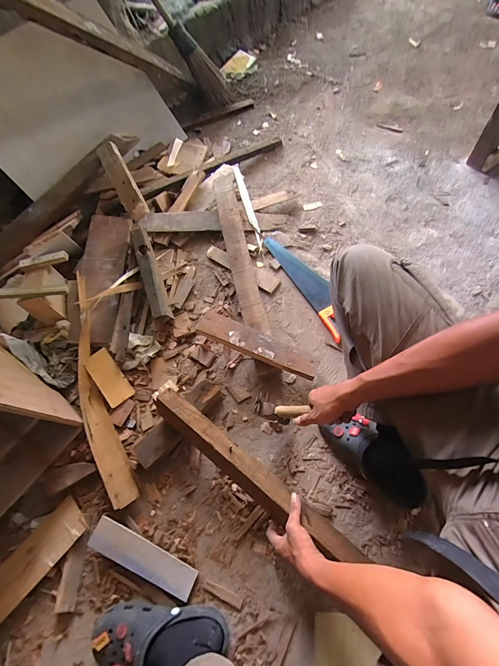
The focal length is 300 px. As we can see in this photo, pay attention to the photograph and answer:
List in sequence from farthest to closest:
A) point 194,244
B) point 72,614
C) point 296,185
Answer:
point 296,185 > point 194,244 > point 72,614

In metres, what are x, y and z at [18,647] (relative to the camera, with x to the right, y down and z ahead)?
(-0.470, 0.640, 0.621)

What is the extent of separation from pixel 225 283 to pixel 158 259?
0.785ft

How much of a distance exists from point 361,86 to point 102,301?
54.81 inches

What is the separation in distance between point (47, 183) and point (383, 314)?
45.80 inches

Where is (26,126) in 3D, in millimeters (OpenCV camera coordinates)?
(-696, -644, 953)

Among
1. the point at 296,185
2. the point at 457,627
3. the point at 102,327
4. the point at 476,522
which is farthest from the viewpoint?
the point at 296,185

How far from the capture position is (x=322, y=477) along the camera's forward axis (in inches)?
27.14

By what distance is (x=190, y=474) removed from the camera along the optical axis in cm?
72.3

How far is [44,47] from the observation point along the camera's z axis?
87.8 centimetres

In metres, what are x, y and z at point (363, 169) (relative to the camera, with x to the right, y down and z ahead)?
(0.420, -0.601, 1.124)

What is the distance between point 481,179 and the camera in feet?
3.49

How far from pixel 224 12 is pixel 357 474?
1.85 metres

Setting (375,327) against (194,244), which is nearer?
(375,327)

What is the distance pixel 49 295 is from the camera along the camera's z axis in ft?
2.63

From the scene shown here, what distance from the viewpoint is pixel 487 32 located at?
1.44 metres

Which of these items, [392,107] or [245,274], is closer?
[245,274]

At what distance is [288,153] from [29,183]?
93.2 centimetres

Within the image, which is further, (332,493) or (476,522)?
(332,493)

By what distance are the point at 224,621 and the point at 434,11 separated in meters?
2.66

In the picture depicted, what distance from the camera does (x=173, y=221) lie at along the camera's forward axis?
39.89 inches

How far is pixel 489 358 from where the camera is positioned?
36.1 cm

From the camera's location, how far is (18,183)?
0.98 metres
